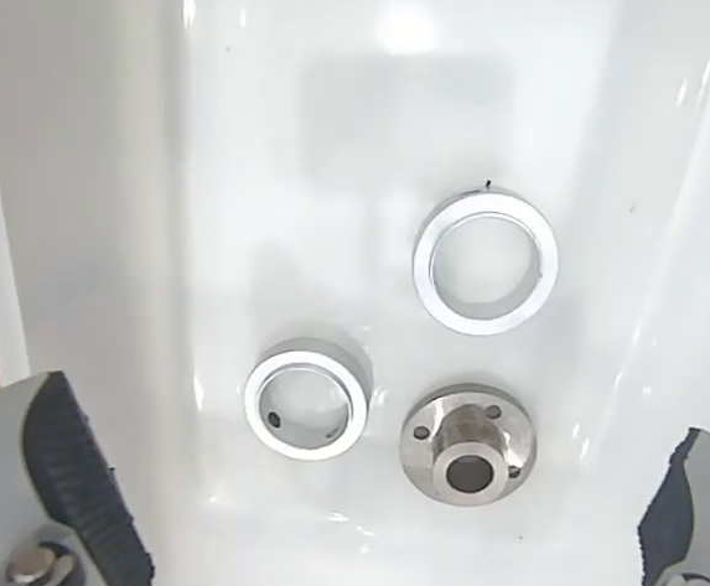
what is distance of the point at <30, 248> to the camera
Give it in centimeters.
Around 14.1 centimeters

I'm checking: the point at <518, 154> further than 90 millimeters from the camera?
Yes

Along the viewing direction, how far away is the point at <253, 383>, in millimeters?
Around 230 millimeters

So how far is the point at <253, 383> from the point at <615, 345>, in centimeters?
Around 14.0 centimeters

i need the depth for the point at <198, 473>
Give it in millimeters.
Around 258 millimeters

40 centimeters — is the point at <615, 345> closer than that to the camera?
Yes

